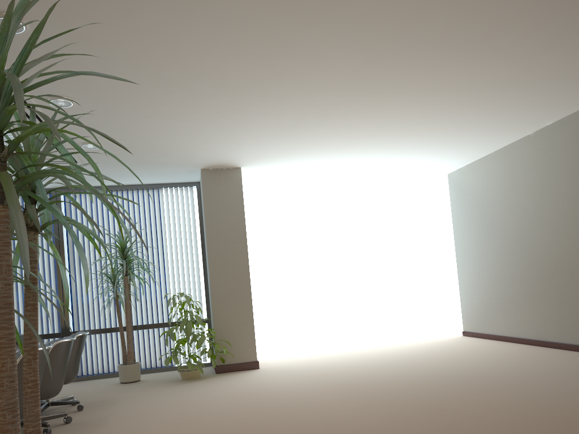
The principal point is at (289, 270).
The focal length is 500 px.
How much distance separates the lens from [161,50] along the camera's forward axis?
12.5ft

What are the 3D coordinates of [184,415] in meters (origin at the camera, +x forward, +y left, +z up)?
(4.88, 1.03, -1.42)

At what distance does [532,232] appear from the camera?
7.20 metres

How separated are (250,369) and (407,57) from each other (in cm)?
480

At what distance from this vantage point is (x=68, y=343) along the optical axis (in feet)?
15.5

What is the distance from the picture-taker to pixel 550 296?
22.8ft

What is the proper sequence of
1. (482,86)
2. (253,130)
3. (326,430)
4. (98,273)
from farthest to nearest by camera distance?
(98,273) → (253,130) → (482,86) → (326,430)

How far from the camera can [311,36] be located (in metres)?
3.81

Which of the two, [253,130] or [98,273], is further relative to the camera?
[98,273]

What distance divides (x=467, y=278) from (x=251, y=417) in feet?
19.0

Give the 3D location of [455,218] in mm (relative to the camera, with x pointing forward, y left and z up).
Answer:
(9237, -3074, 946)

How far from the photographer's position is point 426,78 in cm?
480

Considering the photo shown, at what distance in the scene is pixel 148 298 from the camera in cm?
810

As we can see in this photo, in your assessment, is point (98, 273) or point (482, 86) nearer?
point (482, 86)

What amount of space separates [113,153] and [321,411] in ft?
13.5

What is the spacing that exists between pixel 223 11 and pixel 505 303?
6.43m

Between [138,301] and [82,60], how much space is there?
4793 millimetres

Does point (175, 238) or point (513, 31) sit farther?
point (175, 238)

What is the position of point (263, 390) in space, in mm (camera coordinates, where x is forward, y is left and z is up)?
(5772, 298, -1392)

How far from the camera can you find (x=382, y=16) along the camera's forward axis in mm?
3602

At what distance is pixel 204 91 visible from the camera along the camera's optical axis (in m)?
4.64

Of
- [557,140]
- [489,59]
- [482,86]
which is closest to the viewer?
[489,59]

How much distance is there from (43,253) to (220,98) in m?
4.64
